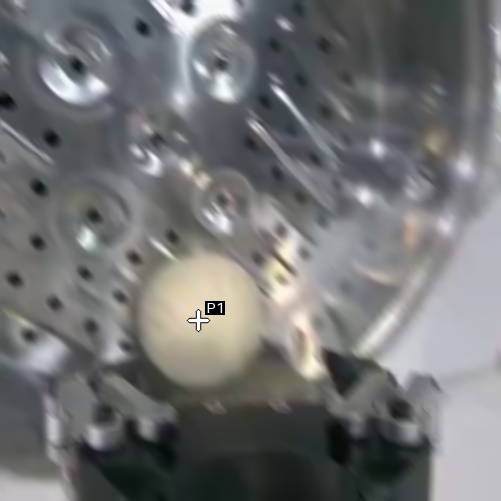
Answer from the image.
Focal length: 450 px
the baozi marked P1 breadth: 6.8cm
